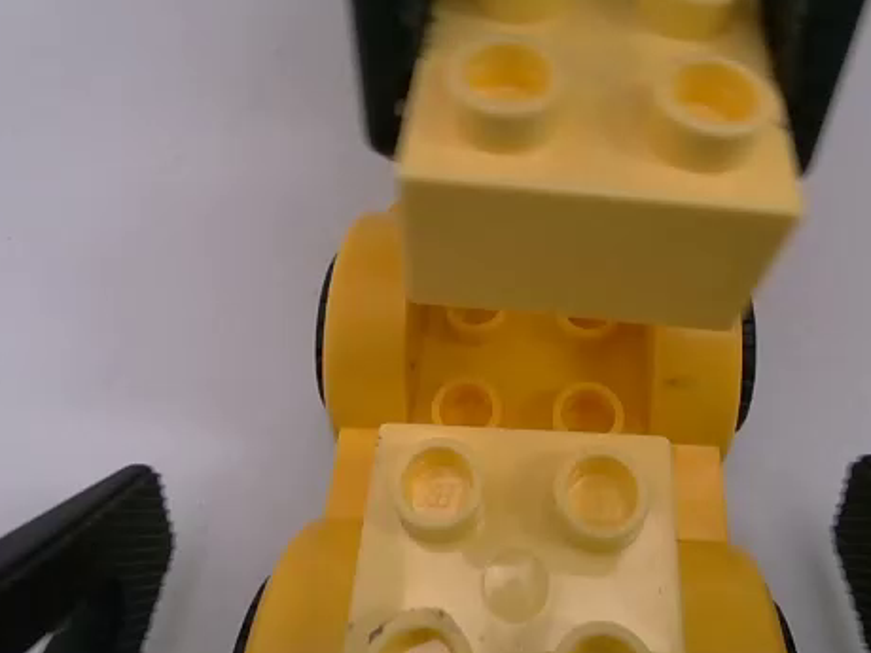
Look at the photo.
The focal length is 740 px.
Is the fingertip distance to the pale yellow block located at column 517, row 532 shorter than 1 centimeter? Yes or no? No
